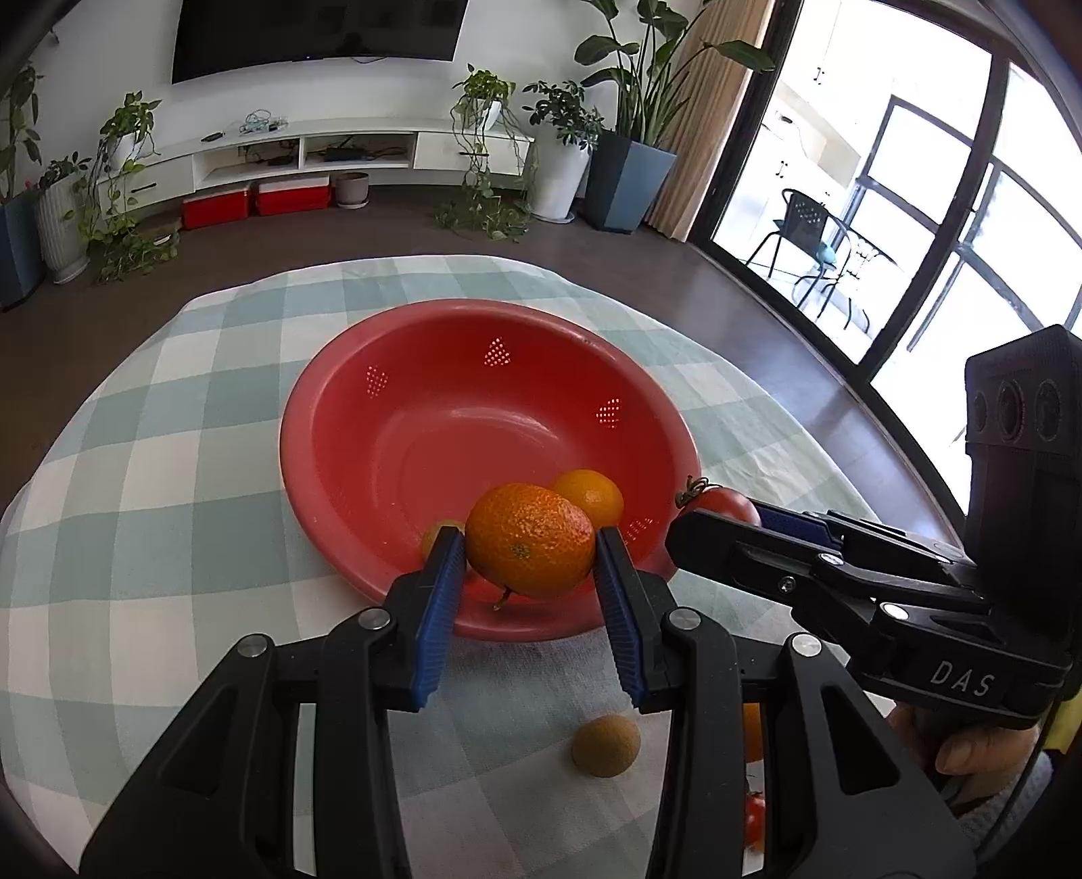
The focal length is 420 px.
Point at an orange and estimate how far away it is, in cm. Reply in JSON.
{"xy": [527, 538], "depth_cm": 10.6}
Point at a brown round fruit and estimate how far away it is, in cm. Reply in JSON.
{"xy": [606, 746], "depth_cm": 12.8}
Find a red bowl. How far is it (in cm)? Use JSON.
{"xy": [430, 404], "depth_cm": 24.8}
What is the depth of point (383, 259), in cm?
37.1
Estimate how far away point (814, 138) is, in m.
2.067
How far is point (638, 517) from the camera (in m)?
0.198
